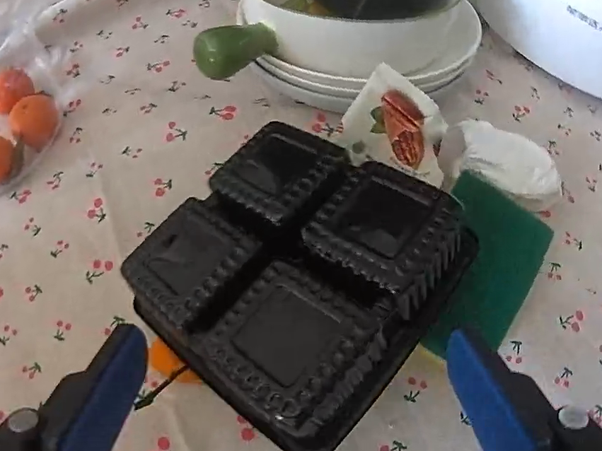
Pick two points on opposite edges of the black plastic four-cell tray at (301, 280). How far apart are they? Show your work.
Real span ≈ 10.0 cm
Edges: (210, 193), (408, 357)
Apparent span = sqrt((408 - 210)^2 + (357 - 193)^2) = 257 px
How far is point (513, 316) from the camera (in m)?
0.180
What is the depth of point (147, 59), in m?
0.320
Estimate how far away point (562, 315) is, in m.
0.203
